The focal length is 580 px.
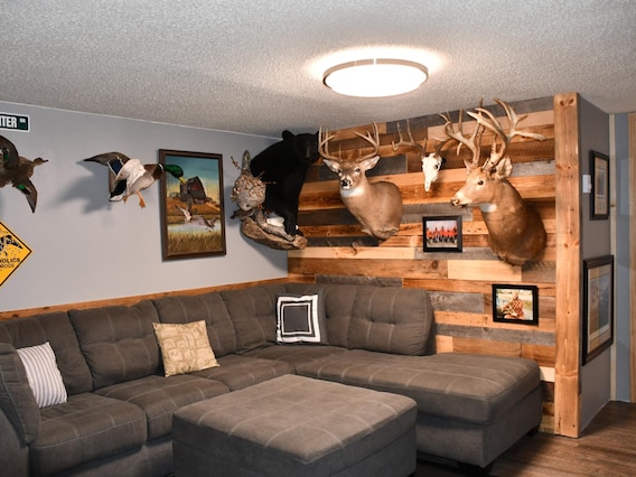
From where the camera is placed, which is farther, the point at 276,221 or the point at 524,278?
the point at 276,221

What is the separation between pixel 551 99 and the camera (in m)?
3.92

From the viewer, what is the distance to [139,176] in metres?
3.99

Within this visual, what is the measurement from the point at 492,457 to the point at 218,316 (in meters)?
2.18

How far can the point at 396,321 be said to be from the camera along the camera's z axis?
14.5ft

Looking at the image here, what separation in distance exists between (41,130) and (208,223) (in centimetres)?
150

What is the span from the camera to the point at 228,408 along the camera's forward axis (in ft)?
9.98

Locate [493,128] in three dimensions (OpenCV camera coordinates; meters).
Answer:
(1.07, -0.68, 3.56)

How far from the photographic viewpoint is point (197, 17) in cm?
226

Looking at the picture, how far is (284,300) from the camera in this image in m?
4.81

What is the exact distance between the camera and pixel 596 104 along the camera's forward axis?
165 inches

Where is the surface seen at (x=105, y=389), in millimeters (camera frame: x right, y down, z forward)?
(-1318, 936, 3581)

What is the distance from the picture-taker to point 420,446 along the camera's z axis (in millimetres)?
3516

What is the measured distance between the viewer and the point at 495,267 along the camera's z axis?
4235 millimetres

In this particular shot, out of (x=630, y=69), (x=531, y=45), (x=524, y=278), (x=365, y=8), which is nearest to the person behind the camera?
(x=365, y=8)

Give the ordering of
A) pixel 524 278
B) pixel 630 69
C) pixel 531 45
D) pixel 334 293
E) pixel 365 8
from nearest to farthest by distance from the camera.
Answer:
pixel 365 8 < pixel 531 45 < pixel 630 69 < pixel 524 278 < pixel 334 293

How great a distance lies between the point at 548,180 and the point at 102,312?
3.12m

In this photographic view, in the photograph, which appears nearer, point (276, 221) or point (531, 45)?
point (531, 45)

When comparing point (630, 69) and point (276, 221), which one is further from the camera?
point (276, 221)

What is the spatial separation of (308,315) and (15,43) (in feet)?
9.63

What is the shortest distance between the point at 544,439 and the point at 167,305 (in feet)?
9.05

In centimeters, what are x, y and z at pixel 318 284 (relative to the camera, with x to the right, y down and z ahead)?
(0, 40, 504)

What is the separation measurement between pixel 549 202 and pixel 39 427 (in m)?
3.36
